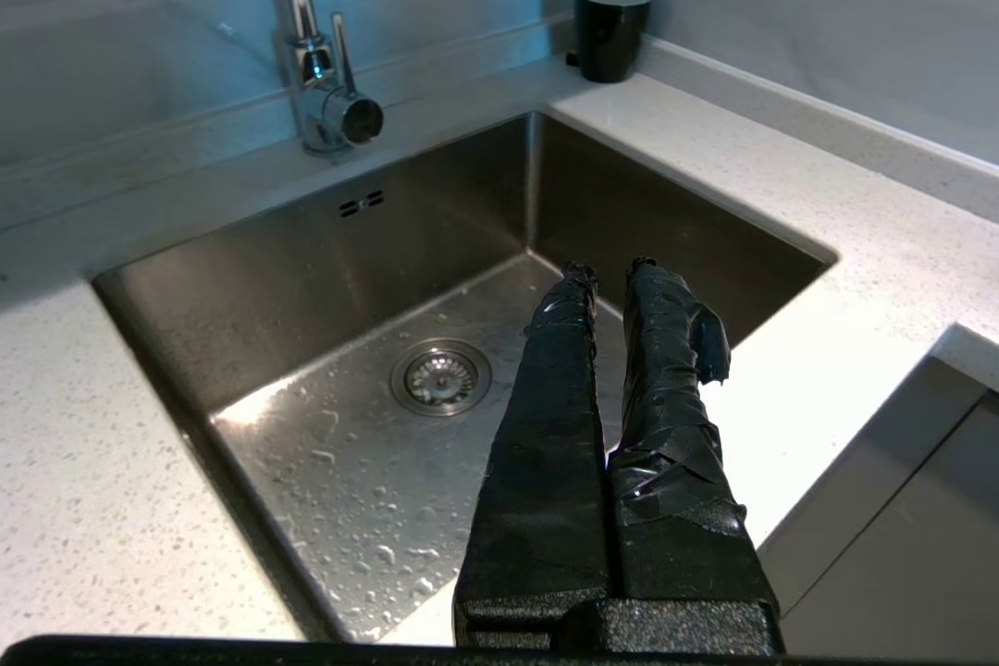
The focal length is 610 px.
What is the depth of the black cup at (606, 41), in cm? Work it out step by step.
True span ≈ 7.7 cm
Edges: (577, 41), (641, 41)
Apparent span = 641 - 577 = 64 px
Distance = focal length × true span / apparent span = 610 × 7.7 / 64 = 73.4 cm
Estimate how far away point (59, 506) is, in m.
0.335
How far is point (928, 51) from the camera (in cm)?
55.2
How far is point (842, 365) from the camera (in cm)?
41.7
